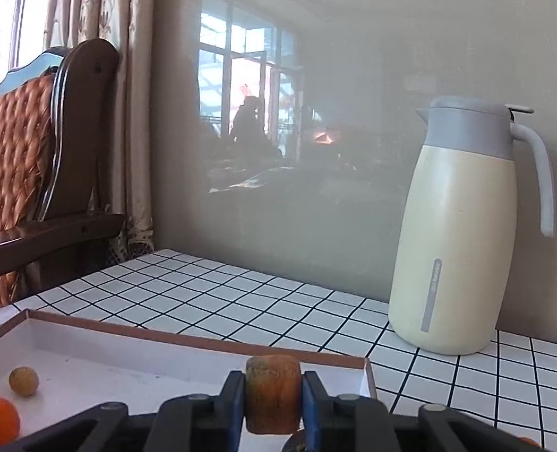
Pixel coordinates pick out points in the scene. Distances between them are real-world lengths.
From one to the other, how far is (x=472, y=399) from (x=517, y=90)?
0.386m

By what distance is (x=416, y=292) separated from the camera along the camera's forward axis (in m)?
0.397

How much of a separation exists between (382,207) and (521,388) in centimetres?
30.8

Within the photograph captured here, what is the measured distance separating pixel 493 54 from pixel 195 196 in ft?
1.775

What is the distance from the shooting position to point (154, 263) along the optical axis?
62.7 cm

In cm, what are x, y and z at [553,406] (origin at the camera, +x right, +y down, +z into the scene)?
(27.2, 16.4, 29.0)

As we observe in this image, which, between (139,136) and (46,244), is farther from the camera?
(139,136)

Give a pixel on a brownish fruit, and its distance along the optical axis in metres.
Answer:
(273, 407), 0.117 metres

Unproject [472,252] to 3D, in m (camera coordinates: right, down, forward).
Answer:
(0.195, 0.021, 0.364)

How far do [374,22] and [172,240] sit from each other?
0.530 m

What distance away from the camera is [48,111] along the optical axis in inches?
24.20

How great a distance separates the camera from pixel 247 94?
626 millimetres

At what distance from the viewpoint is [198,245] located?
2.368 feet

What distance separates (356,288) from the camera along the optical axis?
0.583 meters

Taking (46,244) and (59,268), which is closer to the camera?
(46,244)

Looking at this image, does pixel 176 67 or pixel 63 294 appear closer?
pixel 63 294

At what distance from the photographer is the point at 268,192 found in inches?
25.01

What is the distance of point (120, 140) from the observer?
703 millimetres
